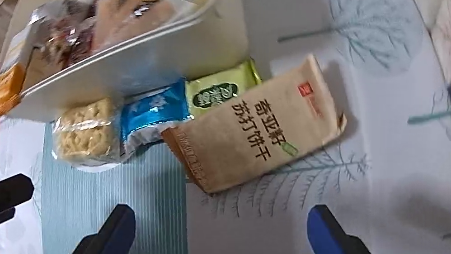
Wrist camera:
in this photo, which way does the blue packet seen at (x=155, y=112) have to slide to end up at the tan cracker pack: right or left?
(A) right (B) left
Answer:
A
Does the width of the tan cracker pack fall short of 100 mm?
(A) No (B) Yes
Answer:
B
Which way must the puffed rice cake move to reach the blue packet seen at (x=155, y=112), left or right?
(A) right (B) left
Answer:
A
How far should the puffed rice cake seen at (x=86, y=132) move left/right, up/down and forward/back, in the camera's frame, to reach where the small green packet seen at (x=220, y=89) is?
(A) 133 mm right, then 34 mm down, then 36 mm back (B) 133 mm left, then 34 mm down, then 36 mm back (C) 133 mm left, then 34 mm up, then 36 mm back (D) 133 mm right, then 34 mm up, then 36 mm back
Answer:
D
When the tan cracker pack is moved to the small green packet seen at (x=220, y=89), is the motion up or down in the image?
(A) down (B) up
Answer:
B
